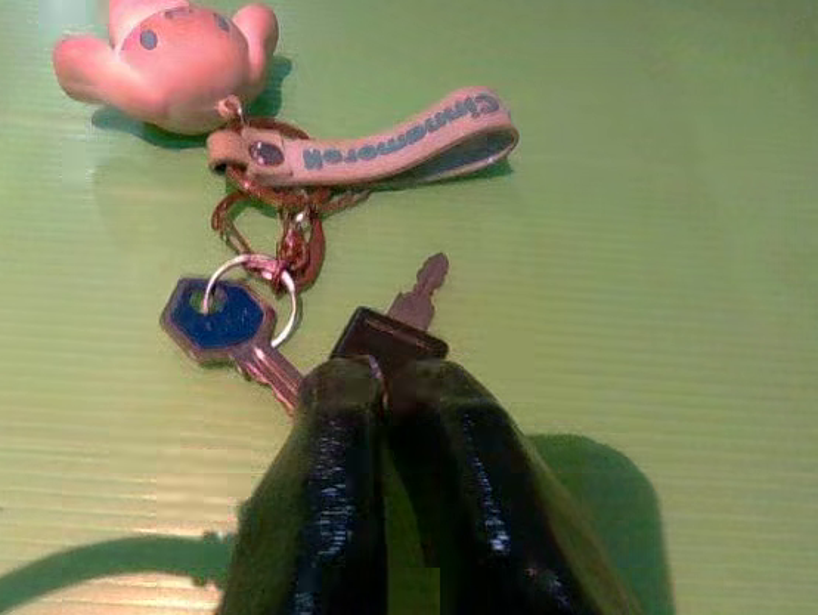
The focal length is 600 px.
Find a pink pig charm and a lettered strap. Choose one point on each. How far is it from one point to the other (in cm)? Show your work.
Pink pig charm: pixel (164, 55), depth ≈ 13.1 cm
Lettered strap: pixel (375, 153), depth ≈ 13.9 cm
Gap across the image ≈ 5.1 cm
Depth gap = 13.9 - 13.1 = 0.8 cm
Distance = √(gap across the image² + depth gap²) = √(5.1² + 0.8²) = 5.2 cm
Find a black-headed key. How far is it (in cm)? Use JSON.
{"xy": [387, 333], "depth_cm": 11.9}
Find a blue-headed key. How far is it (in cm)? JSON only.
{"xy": [222, 321], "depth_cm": 11.8}
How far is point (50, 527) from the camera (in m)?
0.103
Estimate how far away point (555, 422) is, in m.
0.117
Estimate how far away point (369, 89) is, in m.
0.162
